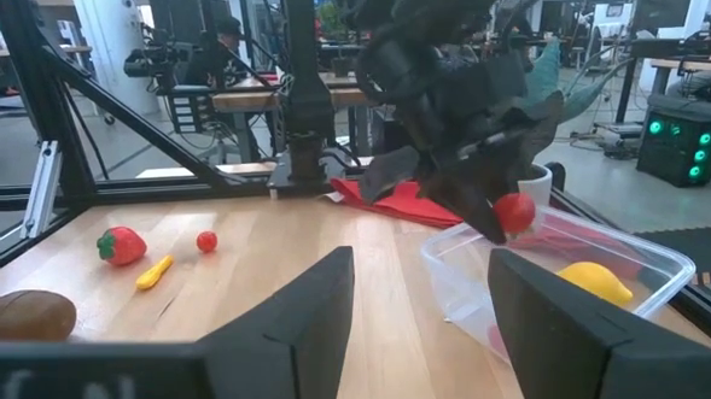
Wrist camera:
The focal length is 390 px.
To give the lemon more sideways clearance from the potato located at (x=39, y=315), which way should the lemon be slid in the image, left or right?
right
If the potato and the lemon are sorted by x with reverse=False, which ends up last, the lemon or the potato?
the lemon
